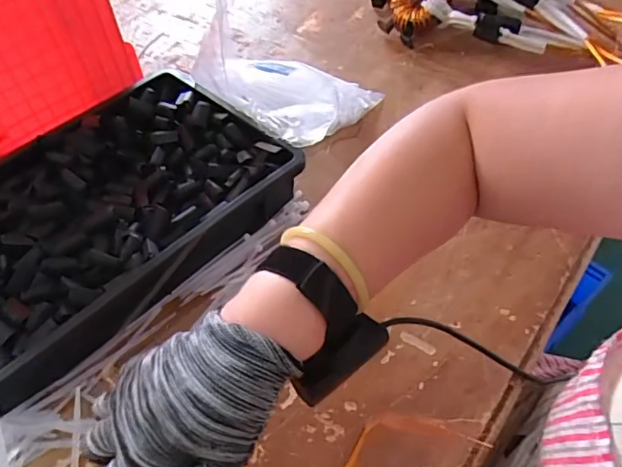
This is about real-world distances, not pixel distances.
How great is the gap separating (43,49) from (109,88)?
87 millimetres

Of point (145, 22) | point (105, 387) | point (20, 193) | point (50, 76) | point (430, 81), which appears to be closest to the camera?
point (105, 387)

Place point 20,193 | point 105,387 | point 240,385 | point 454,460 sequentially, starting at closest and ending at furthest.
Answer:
1. point 240,385
2. point 454,460
3. point 105,387
4. point 20,193

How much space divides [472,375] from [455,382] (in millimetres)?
15

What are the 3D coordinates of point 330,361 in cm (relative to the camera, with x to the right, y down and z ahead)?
(1.1, 8.0, 31.1)

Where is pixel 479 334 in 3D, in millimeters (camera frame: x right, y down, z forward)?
(146, 89, 438)

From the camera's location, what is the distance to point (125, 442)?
0.270m

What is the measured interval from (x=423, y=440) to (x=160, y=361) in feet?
0.722

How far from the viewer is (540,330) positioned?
446 mm

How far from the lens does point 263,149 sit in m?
0.521

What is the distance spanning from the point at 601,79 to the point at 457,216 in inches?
4.45

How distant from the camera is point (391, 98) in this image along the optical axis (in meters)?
0.652

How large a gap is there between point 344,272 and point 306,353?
2.06 inches

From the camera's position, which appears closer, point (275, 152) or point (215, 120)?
point (275, 152)

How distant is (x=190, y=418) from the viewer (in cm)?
26.1

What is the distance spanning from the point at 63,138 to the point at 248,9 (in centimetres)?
40.8

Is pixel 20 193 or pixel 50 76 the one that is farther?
pixel 50 76

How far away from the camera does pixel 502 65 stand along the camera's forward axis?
0.680 m

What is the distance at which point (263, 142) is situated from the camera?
0.518m

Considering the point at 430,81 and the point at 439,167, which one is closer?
the point at 439,167

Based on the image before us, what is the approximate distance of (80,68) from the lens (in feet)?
1.955

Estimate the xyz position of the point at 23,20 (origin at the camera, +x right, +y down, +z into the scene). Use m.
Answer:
(-0.301, -0.222, 0.527)

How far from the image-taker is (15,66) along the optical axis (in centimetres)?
54.3
